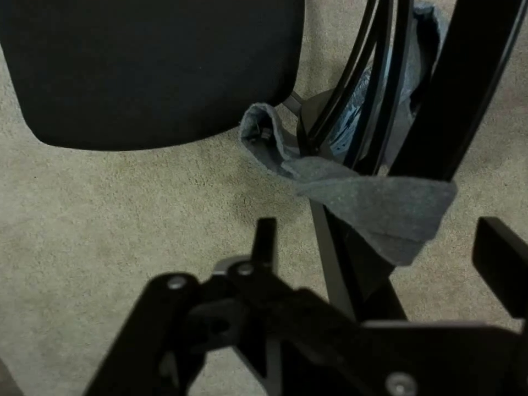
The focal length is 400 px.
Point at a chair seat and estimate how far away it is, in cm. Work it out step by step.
Location: (141, 73)
Opposite edges: (10, 75), (295, 75)
Size in pixels = 295 - 10 = 285 px
Physical size ~ 42.2 cm
Depth = focal length * physical size / size in pixels = 400 * 42.2 / 285 = 59.2 cm
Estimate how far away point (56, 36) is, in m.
0.562
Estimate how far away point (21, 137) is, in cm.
116.7
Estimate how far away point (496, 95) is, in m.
0.974
